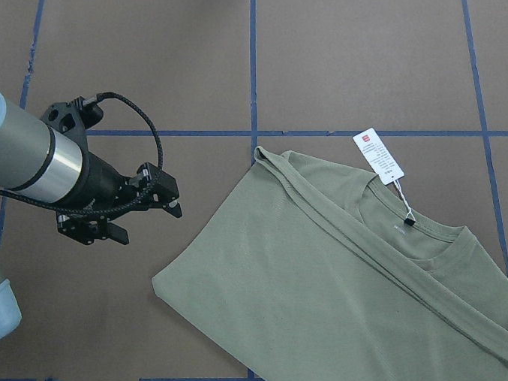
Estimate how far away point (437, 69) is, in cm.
94.6
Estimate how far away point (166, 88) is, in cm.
93.0
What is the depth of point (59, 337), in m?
0.774
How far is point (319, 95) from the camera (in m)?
0.930
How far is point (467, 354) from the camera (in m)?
0.764
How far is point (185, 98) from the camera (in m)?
0.925
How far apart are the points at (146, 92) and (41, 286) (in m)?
0.371
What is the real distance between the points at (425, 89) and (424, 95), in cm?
1.3
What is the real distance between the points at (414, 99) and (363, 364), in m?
0.462
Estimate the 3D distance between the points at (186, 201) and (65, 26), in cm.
41.9
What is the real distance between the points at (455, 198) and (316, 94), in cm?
29.7
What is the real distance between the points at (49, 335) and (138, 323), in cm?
13.0
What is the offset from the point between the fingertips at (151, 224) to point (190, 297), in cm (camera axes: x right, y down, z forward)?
4.5, 11.1, 6.1
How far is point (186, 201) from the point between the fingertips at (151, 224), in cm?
14.9
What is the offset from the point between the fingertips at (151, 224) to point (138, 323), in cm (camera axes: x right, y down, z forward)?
-3.6, 15.3, 7.7
